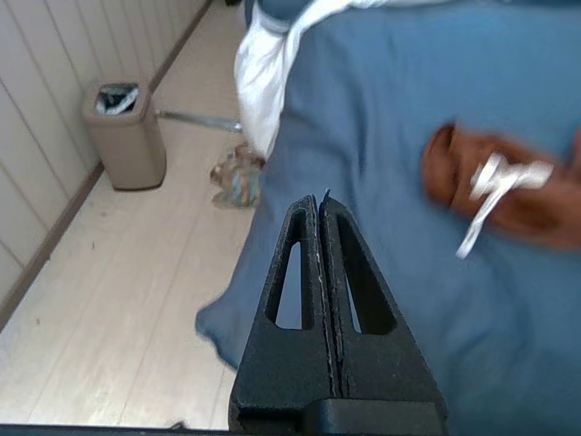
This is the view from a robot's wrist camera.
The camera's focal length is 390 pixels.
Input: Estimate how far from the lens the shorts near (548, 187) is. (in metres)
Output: 0.436
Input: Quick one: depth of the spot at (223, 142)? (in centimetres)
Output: 136.7
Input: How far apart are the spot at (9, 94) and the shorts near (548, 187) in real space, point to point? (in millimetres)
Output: 1027
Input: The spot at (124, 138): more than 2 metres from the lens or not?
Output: Nope
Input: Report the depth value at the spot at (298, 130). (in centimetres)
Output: 59.3
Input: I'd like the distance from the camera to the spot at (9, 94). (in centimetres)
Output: 86.4
